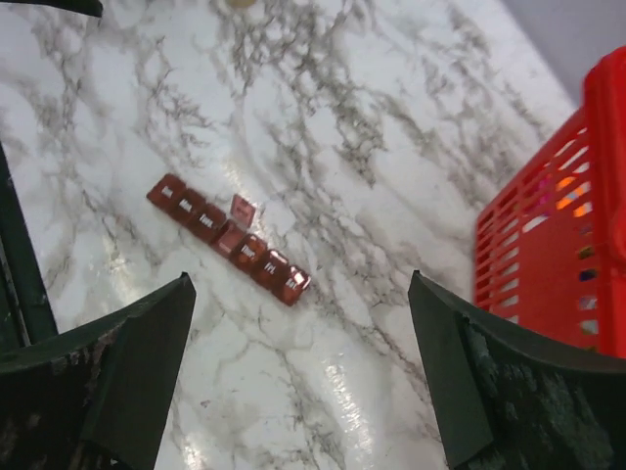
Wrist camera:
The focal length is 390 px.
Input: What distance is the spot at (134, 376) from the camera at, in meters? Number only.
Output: 0.101
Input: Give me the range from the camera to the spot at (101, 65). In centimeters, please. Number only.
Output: 48.1
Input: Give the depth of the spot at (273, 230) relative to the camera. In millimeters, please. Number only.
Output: 441
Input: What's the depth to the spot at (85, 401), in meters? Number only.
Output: 0.080
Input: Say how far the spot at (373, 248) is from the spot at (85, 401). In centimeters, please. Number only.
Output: 38.5
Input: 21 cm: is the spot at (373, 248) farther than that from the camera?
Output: Yes
